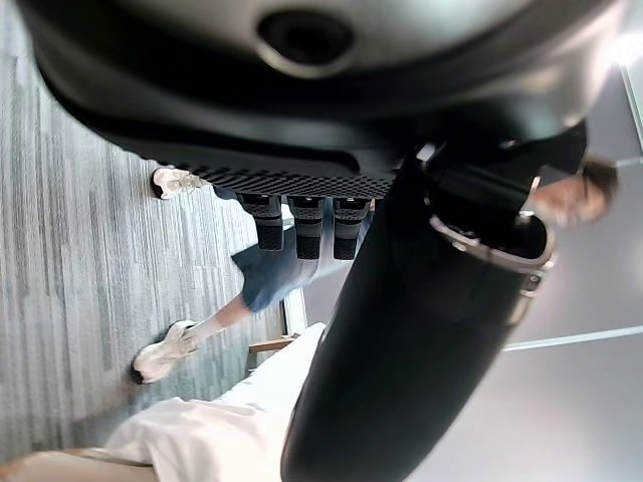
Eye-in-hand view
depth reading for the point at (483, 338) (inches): 3
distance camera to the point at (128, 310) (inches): 37
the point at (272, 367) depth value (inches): 30
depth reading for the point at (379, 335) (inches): 3
